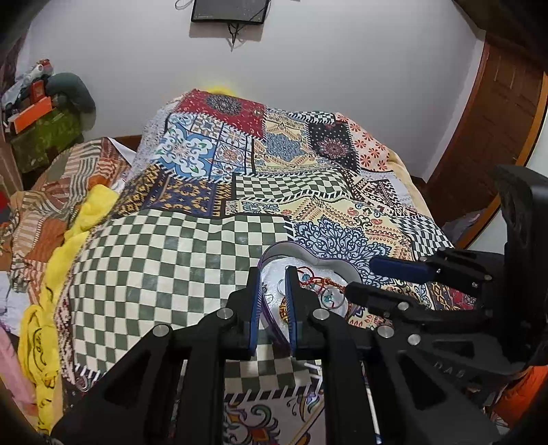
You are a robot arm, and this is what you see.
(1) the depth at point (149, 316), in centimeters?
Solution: It's roughly 13.9 cm from the lens.
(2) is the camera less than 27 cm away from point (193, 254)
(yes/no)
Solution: Yes
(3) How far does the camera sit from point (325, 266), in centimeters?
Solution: Depth: 19.7 cm.
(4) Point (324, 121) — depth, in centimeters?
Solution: Approximately 62.3 cm.
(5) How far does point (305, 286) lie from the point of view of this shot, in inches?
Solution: Maybe 7.1 in.
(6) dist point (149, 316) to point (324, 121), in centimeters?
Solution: It comes to 68.4 cm.
